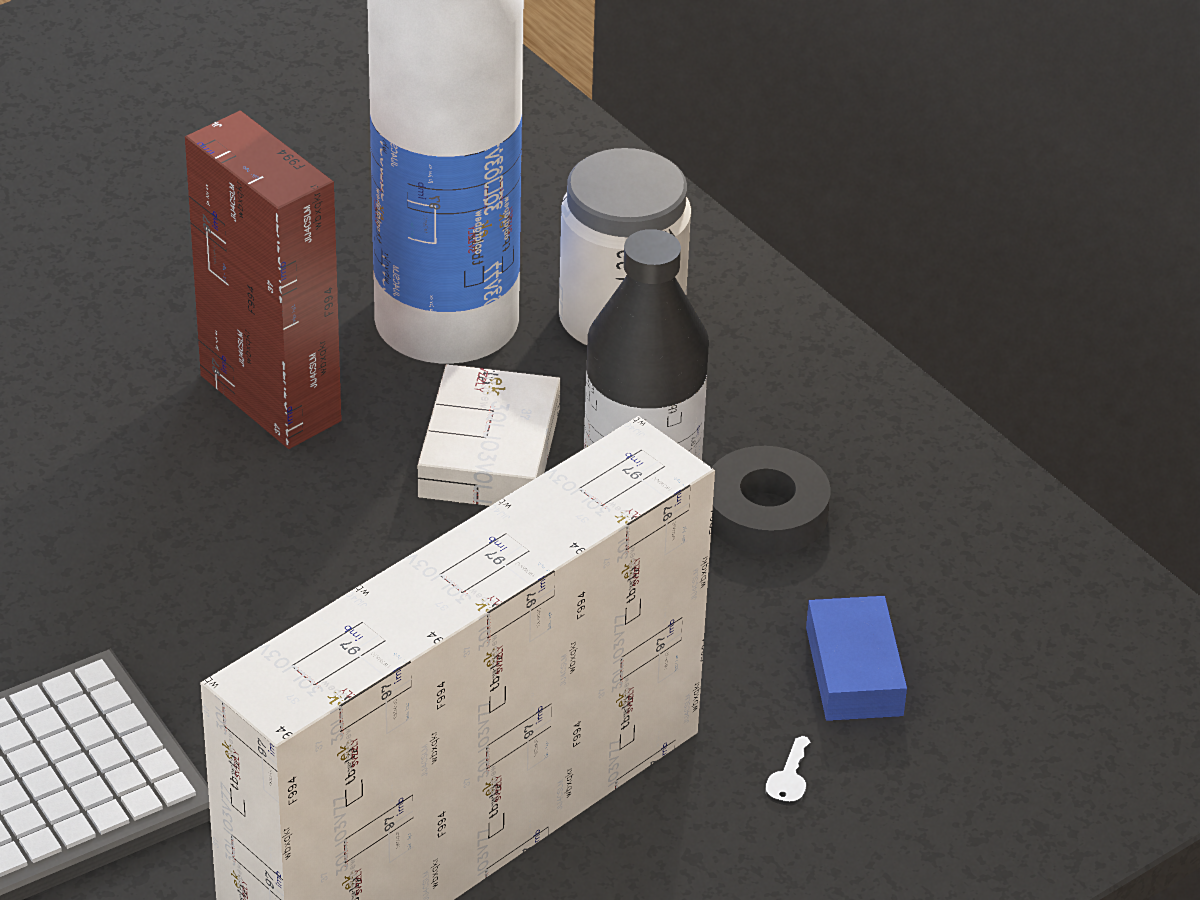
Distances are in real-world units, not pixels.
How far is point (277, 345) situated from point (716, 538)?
0.894ft

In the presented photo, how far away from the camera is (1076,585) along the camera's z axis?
6.352 feet

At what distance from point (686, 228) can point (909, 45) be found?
1.382 feet

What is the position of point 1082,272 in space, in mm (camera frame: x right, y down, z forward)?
(327, -120, 2332)

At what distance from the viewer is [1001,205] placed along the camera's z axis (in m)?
2.38

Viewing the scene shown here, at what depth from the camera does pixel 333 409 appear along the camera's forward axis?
2.01m

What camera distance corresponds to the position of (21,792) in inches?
69.91

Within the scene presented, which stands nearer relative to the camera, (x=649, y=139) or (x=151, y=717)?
(x=151, y=717)

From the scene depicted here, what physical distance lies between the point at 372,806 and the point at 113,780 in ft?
0.64

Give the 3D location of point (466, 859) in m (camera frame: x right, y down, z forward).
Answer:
(-0.067, 0.207, 1.739)

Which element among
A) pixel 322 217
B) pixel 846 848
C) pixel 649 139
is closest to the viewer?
pixel 846 848

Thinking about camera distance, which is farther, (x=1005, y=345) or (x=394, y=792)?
(x=1005, y=345)

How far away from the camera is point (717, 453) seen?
2.01 m

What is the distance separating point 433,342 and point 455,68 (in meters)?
0.20

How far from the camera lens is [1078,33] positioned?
223.4 cm

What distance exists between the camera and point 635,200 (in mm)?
2016

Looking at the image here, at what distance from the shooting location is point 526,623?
5.461 feet
